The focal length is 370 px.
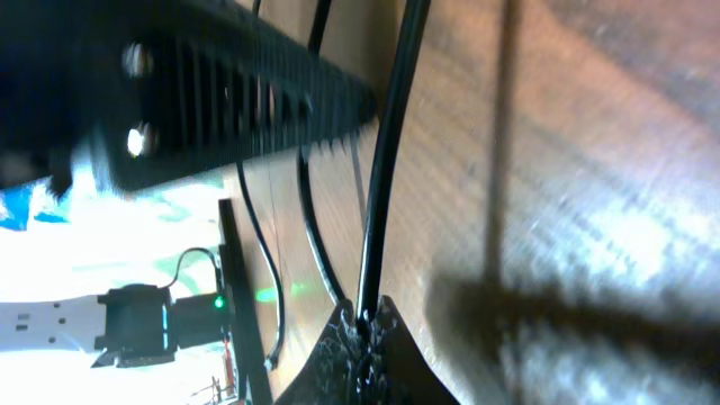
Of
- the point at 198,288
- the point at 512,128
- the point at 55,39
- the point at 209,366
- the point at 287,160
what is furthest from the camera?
the point at 198,288

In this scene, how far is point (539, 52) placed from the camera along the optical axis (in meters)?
0.058

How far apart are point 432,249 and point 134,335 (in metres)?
0.435

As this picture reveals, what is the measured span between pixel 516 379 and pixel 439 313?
0.024 m

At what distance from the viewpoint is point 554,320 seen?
0.197ft

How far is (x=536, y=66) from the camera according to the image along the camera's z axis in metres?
0.059

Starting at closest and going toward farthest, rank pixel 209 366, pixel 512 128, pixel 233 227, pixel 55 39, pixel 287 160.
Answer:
1. pixel 512 128
2. pixel 55 39
3. pixel 287 160
4. pixel 209 366
5. pixel 233 227

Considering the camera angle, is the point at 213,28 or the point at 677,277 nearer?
the point at 677,277

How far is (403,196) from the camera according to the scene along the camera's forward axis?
0.100 m

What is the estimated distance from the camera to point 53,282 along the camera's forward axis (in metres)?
1.034

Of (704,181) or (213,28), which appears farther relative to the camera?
(213,28)

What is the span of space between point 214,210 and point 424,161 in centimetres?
107.5

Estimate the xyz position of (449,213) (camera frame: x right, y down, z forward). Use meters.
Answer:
(0.021, 0.003, 0.083)

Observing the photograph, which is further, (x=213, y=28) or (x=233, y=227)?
(x=233, y=227)

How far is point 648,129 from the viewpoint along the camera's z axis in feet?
0.149

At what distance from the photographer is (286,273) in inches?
9.83

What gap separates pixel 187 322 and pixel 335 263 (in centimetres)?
36.7

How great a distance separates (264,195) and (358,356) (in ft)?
0.815

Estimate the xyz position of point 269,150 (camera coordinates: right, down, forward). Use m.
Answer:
(-0.026, -0.015, 0.108)

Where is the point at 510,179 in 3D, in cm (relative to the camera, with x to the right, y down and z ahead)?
(2.8, -0.4, 6.6)

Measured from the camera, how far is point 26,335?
1.119ft

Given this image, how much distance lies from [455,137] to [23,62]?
109 mm

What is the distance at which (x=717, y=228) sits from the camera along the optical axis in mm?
40
